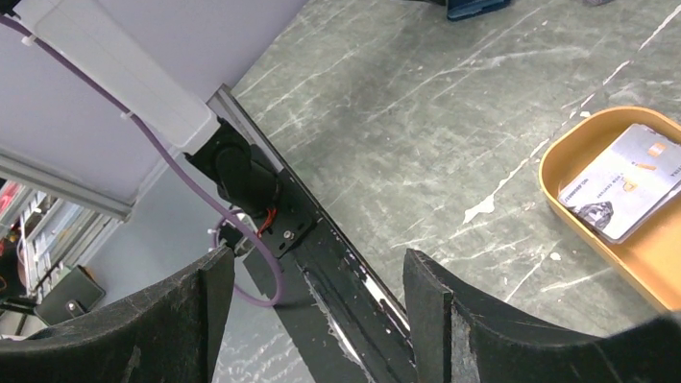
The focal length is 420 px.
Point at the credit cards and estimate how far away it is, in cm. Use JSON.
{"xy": [635, 179], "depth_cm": 32.2}
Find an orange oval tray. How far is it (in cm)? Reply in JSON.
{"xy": [592, 143], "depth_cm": 35.8}
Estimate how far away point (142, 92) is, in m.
0.394
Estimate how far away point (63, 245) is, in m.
0.891
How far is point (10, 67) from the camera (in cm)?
58.8
